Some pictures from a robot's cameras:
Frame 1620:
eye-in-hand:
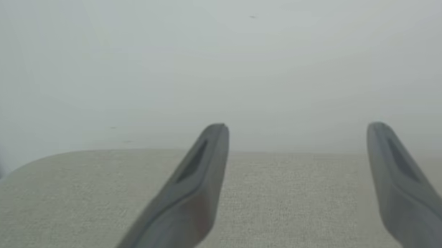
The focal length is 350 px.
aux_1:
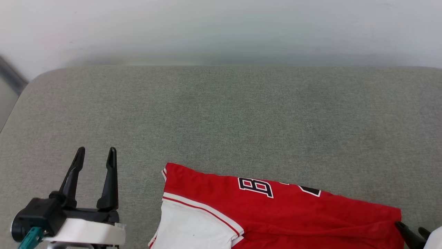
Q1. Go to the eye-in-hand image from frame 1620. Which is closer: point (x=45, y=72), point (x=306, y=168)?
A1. Point (x=306, y=168)

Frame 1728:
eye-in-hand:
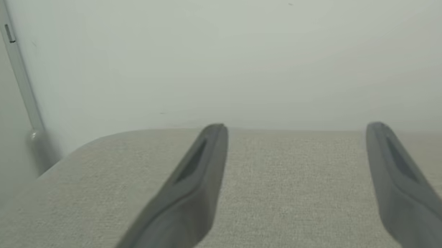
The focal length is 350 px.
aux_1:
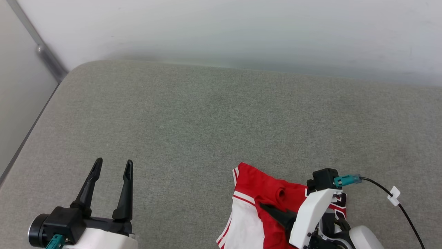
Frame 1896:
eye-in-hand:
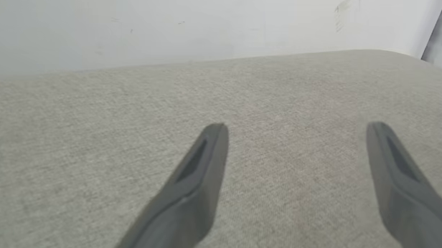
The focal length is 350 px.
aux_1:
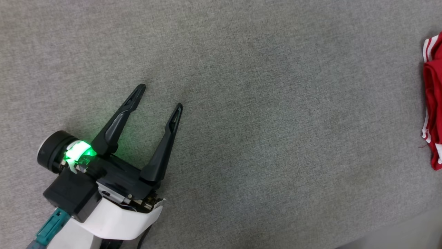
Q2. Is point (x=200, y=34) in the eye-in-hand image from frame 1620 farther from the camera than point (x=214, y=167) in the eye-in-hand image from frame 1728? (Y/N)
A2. Y

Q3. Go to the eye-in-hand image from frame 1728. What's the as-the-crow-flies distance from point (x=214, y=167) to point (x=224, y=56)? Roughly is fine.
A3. 63cm

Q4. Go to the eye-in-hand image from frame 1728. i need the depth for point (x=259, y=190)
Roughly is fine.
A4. 38cm

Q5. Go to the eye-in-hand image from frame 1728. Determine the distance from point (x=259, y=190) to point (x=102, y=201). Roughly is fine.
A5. 16cm

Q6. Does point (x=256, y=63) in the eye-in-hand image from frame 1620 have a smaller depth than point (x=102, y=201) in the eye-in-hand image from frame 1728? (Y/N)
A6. N

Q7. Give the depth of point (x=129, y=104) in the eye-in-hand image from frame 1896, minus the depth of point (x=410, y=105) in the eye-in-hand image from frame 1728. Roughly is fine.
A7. -39cm

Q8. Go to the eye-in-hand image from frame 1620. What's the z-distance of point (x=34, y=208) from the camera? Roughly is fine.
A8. 43cm

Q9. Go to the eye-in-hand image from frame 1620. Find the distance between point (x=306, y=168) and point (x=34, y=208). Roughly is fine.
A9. 31cm

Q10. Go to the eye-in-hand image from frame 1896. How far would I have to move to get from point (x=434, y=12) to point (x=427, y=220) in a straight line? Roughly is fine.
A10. 109cm

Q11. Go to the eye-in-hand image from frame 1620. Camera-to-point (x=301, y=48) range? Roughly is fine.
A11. 62cm

